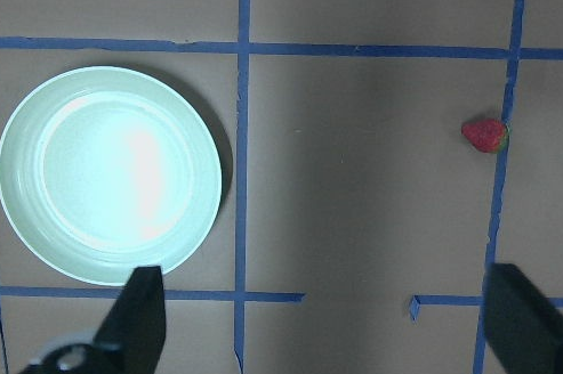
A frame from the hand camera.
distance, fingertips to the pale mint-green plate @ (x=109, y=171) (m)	0.37
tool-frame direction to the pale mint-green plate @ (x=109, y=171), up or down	down
